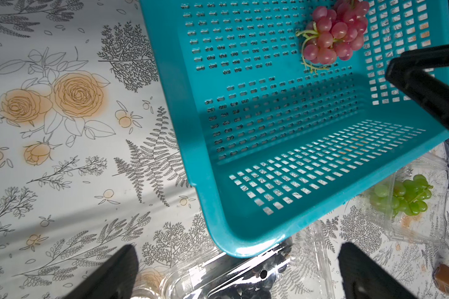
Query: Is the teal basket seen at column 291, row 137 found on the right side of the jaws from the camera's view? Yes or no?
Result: yes
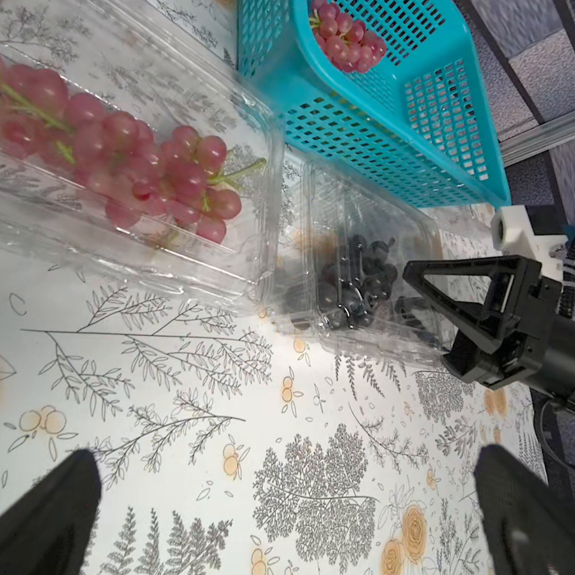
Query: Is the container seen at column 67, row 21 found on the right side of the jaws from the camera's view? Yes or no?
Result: no
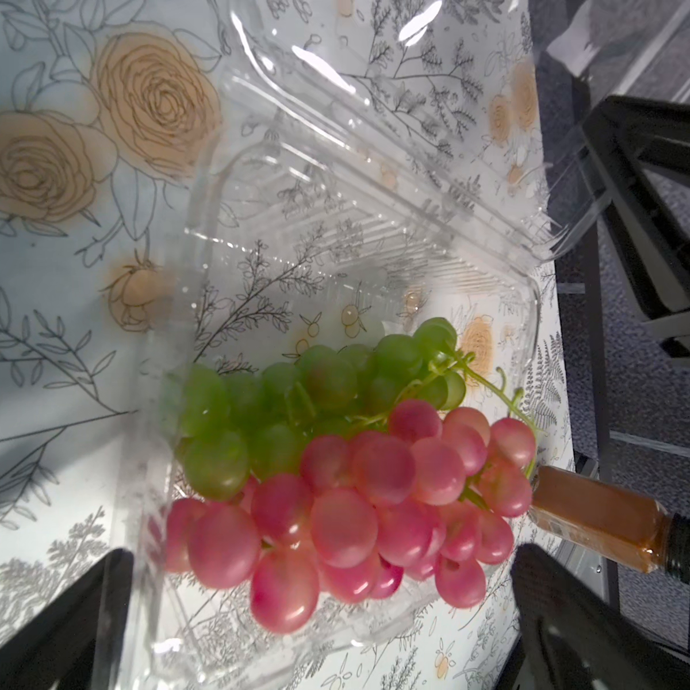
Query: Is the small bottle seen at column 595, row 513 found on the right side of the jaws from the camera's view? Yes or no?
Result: yes
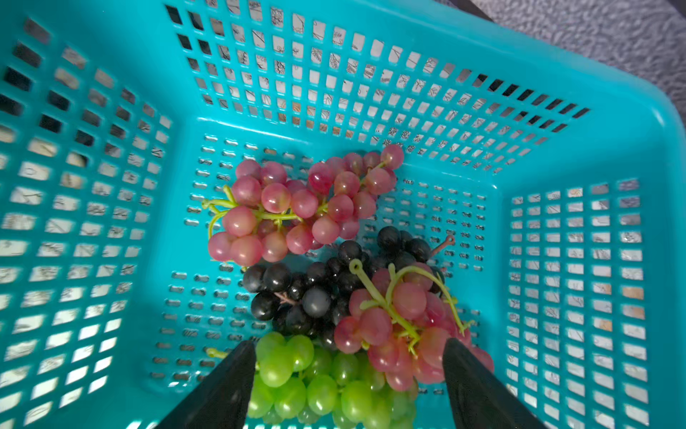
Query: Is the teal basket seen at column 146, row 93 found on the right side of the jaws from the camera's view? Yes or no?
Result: no
